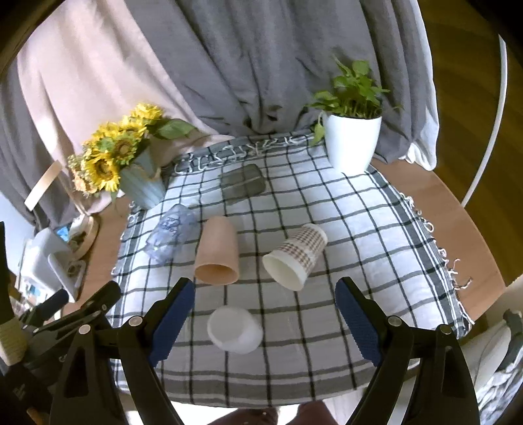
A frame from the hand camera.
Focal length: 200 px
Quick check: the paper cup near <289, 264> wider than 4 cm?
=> yes
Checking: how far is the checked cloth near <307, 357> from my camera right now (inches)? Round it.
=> 9 in
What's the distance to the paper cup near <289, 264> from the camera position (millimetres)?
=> 259 mm
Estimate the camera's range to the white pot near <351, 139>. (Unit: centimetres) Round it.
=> 37 cm
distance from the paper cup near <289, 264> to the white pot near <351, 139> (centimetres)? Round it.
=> 30 cm
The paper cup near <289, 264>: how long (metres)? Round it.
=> 0.11 m
